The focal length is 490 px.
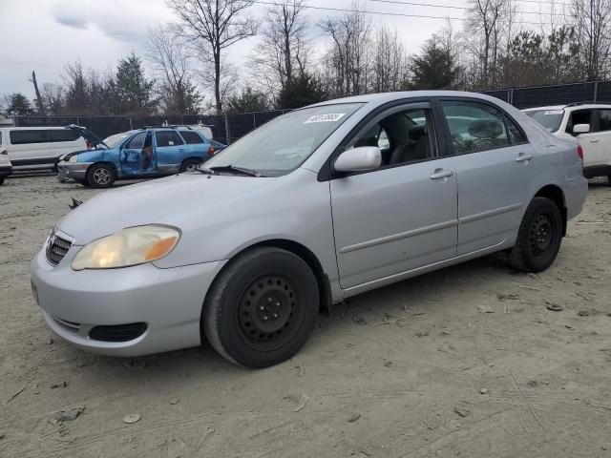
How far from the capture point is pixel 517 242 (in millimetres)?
4219

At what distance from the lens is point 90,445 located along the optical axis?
2.27 meters

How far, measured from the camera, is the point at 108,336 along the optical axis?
2566mm

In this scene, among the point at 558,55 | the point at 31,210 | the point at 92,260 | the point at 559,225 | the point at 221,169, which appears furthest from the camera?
the point at 558,55

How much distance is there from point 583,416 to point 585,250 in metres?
3.29

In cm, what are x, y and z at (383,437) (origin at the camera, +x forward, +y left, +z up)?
(225, -36, -97)

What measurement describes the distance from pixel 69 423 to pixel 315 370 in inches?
52.1

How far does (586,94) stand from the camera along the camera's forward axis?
1492cm

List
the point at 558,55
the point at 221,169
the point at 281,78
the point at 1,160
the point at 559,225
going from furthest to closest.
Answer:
the point at 281,78 → the point at 558,55 → the point at 1,160 → the point at 559,225 → the point at 221,169

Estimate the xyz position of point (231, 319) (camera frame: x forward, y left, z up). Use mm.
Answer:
(2674, 408, -497)

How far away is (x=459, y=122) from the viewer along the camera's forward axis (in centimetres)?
385

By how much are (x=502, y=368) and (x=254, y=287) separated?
150 cm

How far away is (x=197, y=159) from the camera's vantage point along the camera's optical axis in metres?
13.9

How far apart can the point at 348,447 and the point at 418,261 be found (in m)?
1.66

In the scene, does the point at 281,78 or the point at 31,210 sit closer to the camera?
the point at 31,210

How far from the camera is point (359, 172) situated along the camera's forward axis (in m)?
3.19

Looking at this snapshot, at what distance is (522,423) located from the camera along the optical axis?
2.31 meters

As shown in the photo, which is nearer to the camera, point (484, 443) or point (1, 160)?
point (484, 443)

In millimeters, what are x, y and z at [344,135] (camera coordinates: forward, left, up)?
(3197, -255, 613)

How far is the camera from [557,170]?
435 centimetres

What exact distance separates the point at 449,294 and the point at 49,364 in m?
2.98

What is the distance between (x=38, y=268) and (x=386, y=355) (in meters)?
2.17

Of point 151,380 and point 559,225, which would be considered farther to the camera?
point 559,225
